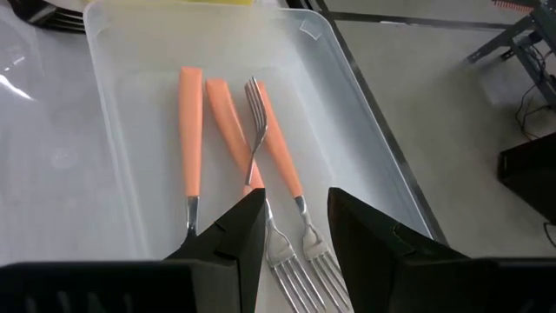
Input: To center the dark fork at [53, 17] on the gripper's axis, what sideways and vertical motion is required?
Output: Left by 18.4 centimeters; up by 7.9 centimeters
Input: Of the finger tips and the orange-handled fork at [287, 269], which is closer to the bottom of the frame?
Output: The orange-handled fork at [287, 269]
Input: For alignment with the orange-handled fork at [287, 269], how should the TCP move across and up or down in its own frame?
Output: Left by 0.3 centimeters; down by 10.4 centimeters
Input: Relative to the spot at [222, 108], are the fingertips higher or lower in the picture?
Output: Lower
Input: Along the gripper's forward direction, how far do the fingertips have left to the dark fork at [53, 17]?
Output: Around 14.5 centimeters
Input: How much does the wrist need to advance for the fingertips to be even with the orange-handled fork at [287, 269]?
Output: Around 7.7 centimeters
